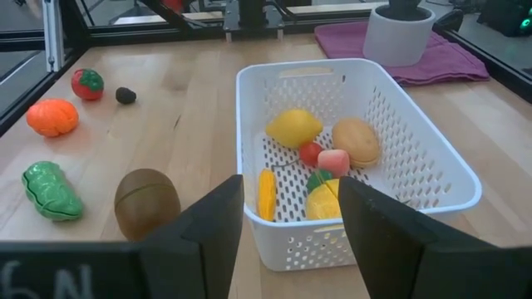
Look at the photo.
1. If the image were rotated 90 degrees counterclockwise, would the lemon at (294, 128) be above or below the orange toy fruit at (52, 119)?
above
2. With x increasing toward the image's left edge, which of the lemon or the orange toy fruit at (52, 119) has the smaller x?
the lemon
